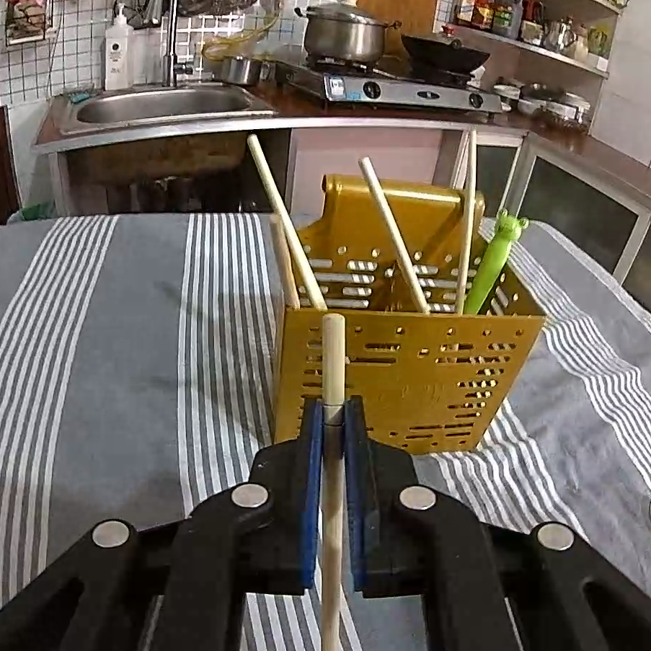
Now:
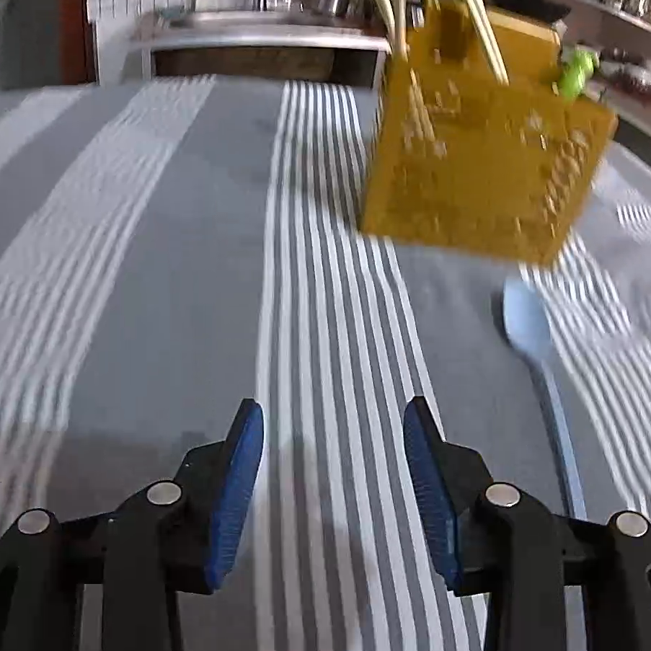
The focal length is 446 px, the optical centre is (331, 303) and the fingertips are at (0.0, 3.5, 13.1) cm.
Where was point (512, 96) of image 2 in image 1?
[425, 324]
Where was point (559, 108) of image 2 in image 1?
[477, 328]
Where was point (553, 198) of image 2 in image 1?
[467, 401]
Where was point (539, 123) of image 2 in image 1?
[456, 347]
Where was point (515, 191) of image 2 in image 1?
[432, 402]
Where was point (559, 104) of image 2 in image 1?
[477, 323]
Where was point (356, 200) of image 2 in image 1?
[267, 398]
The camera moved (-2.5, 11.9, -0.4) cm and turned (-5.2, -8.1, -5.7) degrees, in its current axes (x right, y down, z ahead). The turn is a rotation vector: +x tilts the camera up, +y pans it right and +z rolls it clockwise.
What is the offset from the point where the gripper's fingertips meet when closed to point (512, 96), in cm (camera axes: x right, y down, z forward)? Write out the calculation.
In image 1: (425, 324)
Lens distortion: too large to triangulate
Depth by eye ≈ 22.5 cm
Right of the camera ≈ 10.6 cm
Down from the camera ≈ -12.1 cm
From the fingertips = (right, down, depth) - fingertips = (10.6, -12.1, 22.5) - (0.0, 3.5, 13.1) = (10.6, -15.6, 9.4) cm
Would closing now pinch that exact spot? no
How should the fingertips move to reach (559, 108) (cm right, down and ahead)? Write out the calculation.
In image 1: (477, 328)
Lens distortion: too large to triangulate
Depth by eye ≈ 22.5 cm
Right of the camera ≈ 13.8 cm
Down from the camera ≈ -11.8 cm
From the fingertips = (right, down, depth) - fingertips = (13.8, -11.8, 22.5) - (0.0, 3.5, 13.1) = (13.8, -15.3, 9.4) cm
Would closing now pinch that exact spot? no
